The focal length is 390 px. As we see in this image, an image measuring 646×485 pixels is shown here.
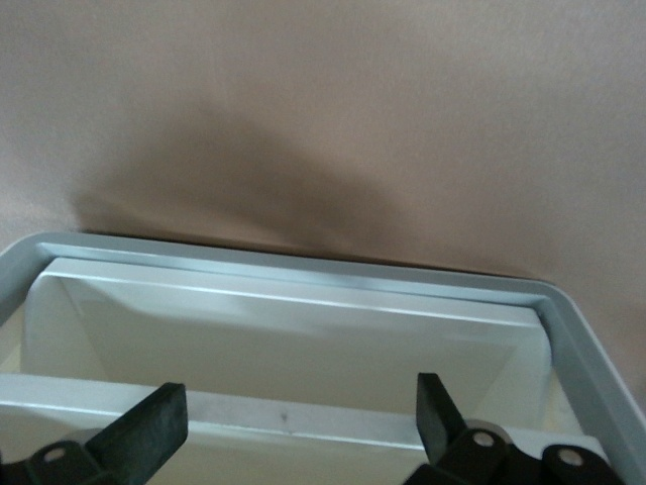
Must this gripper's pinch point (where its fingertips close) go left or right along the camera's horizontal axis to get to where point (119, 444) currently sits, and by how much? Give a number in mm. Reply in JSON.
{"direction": "left", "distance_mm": 46}

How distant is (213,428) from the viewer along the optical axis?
0.140 m

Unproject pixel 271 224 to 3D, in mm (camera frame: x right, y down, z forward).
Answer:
(-28, -11, 201)

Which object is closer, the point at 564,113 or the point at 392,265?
the point at 564,113

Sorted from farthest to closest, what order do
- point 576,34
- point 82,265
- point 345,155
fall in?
point 82,265
point 345,155
point 576,34

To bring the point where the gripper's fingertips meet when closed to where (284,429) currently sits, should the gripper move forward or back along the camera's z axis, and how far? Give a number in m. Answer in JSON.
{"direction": "back", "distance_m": 0.025}

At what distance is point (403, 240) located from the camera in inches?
7.83

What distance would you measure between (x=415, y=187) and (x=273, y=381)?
0.143 metres

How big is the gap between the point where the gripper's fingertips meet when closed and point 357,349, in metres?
0.057

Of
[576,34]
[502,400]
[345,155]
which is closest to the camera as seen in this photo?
[576,34]

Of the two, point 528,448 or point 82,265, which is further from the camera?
point 82,265

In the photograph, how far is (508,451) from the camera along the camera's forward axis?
4.02 inches

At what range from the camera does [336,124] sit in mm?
164

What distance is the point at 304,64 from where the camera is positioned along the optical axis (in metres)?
0.150

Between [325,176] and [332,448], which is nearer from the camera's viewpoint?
[332,448]

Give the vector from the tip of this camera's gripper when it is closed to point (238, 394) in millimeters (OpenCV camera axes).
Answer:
(-46, 32, 85)

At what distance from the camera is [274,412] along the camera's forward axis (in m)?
0.144

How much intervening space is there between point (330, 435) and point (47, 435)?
0.370ft

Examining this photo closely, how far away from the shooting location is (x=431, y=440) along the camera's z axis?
128mm

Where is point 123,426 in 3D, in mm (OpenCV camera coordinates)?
(-58, 52, 111)

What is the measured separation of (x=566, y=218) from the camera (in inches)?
7.12

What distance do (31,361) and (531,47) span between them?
25.7 cm

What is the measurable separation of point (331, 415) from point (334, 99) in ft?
0.402

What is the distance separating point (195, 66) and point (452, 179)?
11.8 centimetres

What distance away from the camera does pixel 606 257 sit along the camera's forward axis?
19.2 centimetres

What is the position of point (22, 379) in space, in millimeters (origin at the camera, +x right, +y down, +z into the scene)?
(-117, 51, 150)

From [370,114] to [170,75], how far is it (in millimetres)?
83
